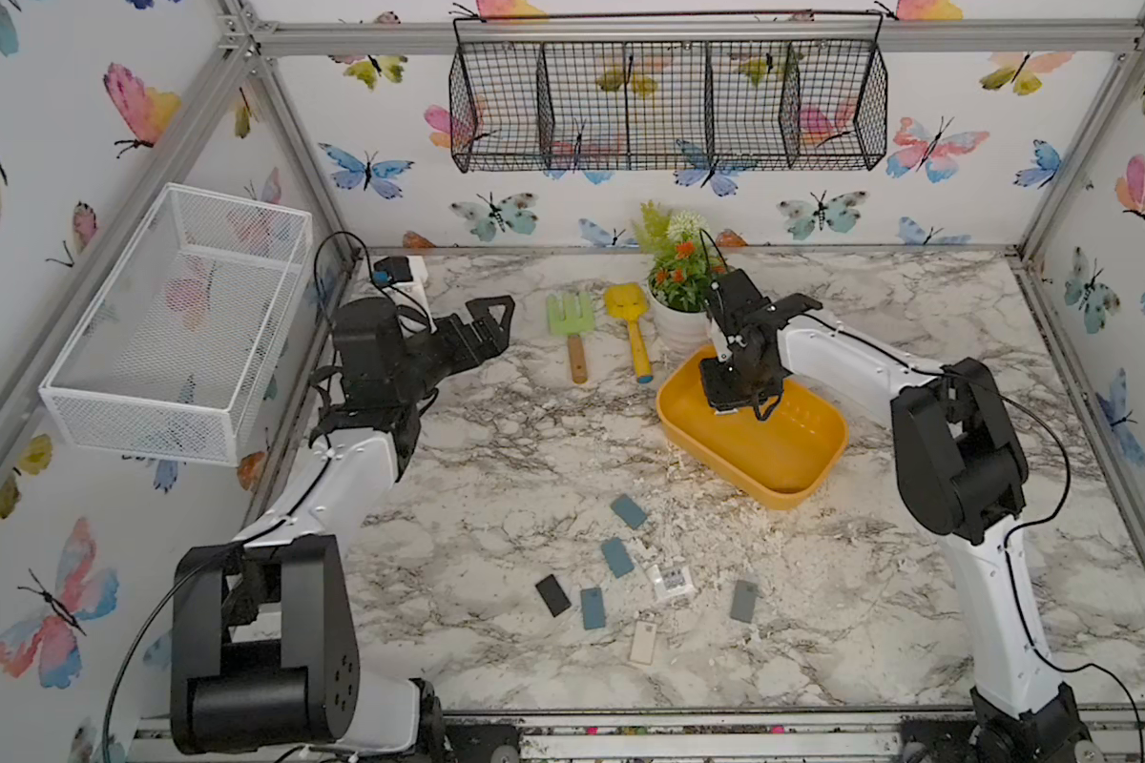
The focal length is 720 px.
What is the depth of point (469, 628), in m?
0.848
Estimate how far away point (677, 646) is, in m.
0.833
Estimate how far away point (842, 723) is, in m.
0.784
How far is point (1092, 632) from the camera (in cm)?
84.2
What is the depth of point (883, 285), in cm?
119.0
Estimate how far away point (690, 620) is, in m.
0.854
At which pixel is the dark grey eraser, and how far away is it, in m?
(551, 594), 0.868 m
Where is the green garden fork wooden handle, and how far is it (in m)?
(572, 318), 1.146 m
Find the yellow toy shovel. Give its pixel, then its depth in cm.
(628, 301), 113.6 cm
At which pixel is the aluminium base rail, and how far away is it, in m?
(803, 760), 0.767 m
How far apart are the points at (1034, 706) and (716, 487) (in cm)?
42.5
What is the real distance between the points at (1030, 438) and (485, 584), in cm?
76.1
